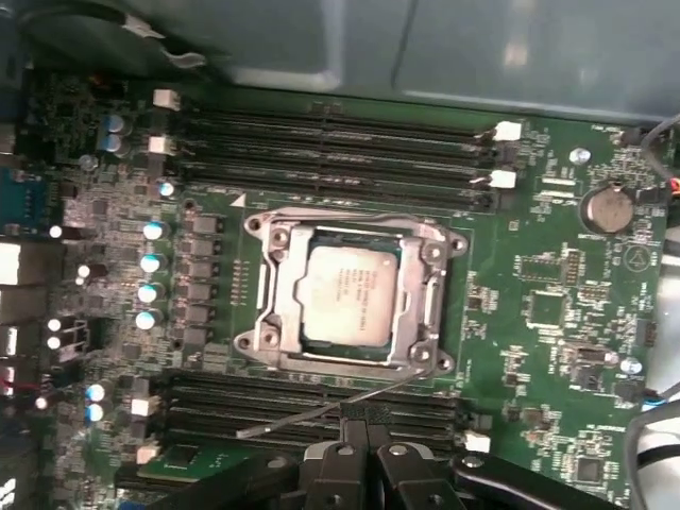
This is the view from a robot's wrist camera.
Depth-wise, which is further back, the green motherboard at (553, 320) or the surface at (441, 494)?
green motherboard at (553, 320)

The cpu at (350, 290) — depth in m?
0.192

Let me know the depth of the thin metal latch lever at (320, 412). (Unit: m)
0.198

